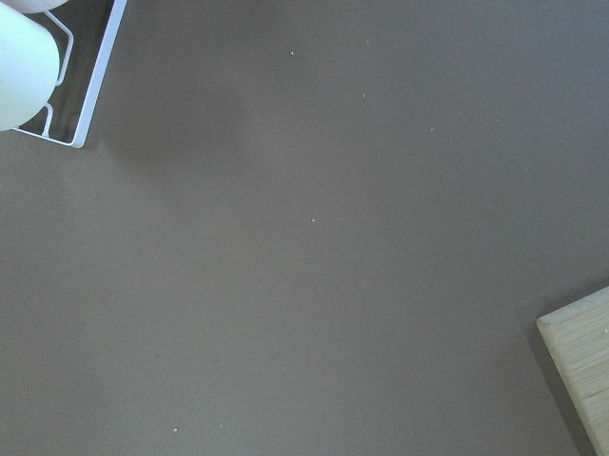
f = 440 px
Say the depth of the spot at pixel (323,228). Answer: roughly 0.351 metres
Tell me the distance from the viewpoint to the spot at pixel (85,64). Answer: roughly 0.356 metres
How far is the spot at pixel (417,18) from where the picture was taken? Answer: roughly 0.345 metres
What depth would a depth sensor at the camera report for the spot at pixel (296,45)? Answer: roughly 0.350 metres
Please determine how far apart the spot at pixel (485,420) and the spot at pixel (323,228) are. Answer: roughly 0.198 metres
How far does the camera sit from the spot at pixel (485,420)? Answer: roughly 0.347 metres
What's the range from the camera to the spot at pixel (18,364)? Answer: roughly 0.365 metres
